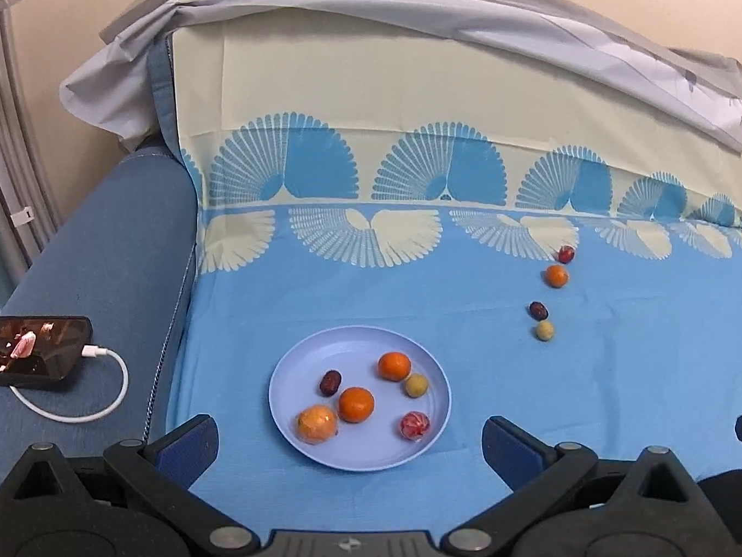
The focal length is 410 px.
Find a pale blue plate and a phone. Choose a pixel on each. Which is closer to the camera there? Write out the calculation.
Pale blue plate: pixel (372, 445), depth ≈ 40.9 cm
Phone: pixel (23, 351), depth ≈ 26.0 cm
Depths: 26.0 < 40.9
Answer: phone
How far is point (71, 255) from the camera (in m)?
0.390
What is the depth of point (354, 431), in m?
0.419
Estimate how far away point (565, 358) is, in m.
0.500
